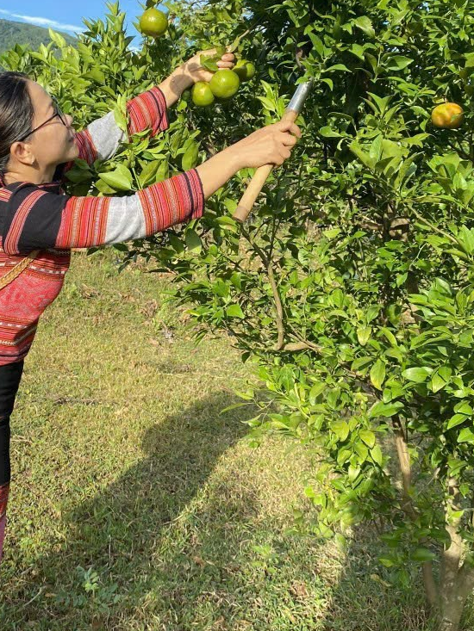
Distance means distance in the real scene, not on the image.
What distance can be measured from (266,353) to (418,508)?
0.78 metres

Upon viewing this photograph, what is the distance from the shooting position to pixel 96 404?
5123 mm

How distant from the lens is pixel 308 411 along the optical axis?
1979 mm

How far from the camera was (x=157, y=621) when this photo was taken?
10.3 ft

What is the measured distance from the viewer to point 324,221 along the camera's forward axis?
231cm

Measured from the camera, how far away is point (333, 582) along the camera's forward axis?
3.62 m

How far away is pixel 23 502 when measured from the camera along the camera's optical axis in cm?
379

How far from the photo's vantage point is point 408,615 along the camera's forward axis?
3.38m

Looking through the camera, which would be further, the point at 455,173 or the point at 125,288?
the point at 125,288

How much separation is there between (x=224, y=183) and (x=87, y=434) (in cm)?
333

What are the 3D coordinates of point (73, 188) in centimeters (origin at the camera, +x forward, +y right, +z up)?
(195, -48, 37)

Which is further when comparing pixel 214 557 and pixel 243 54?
pixel 214 557

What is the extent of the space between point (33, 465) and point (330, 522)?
247 centimetres

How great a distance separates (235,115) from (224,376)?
4.25 metres

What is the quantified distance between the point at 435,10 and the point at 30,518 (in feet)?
10.1

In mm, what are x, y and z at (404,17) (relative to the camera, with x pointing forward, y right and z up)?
(1776, 445, 788)

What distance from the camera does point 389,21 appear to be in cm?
174

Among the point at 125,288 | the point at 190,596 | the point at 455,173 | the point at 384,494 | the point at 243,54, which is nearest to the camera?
the point at 455,173

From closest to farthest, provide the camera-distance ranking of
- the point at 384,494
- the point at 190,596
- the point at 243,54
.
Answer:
1. the point at 243,54
2. the point at 384,494
3. the point at 190,596

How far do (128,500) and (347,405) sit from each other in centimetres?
226

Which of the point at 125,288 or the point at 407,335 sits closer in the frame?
the point at 407,335

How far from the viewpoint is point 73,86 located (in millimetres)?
1953

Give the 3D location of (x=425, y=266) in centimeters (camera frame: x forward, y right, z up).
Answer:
(189, 50, 14)
